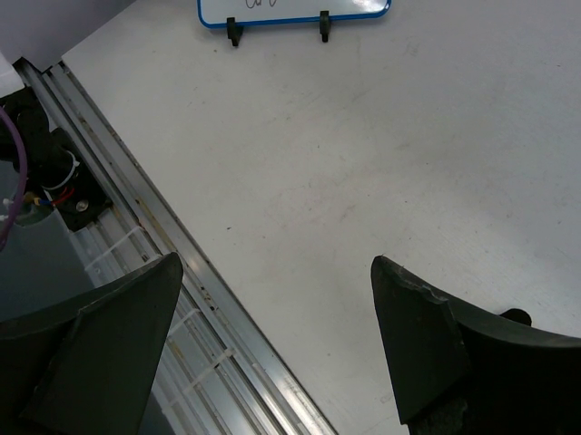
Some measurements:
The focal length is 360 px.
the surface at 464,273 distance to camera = 37.0 centimetres
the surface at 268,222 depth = 44.3 centimetres
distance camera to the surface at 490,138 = 41.8 centimetres
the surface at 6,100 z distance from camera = 41.7 centimetres
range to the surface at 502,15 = 47.9 centimetres
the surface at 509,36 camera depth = 46.4 centimetres
